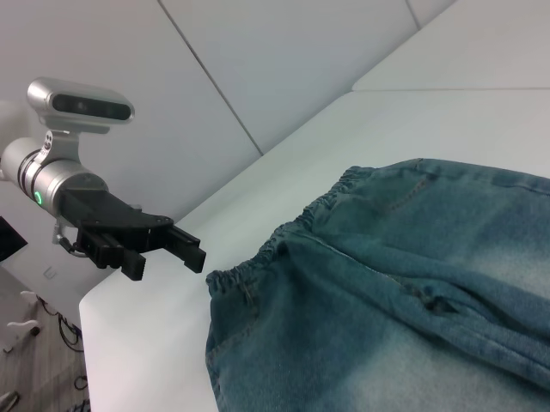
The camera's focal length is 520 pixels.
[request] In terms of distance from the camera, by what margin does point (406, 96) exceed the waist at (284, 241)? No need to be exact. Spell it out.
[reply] twenty-four centimetres
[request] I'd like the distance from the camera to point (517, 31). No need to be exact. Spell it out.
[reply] seventy-three centimetres
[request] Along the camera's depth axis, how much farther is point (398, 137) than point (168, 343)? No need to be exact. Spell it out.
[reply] ten centimetres
